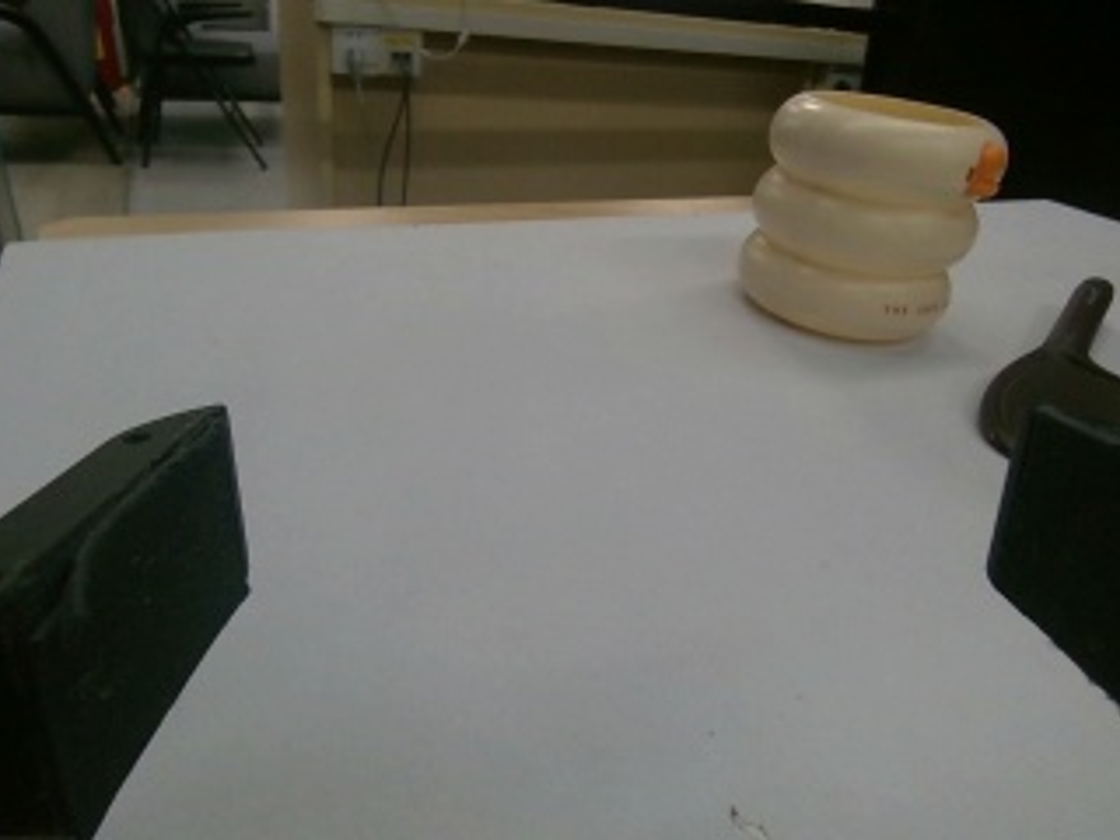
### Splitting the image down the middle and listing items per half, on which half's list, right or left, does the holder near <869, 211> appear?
Right.

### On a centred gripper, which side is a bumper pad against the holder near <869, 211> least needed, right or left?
Left.

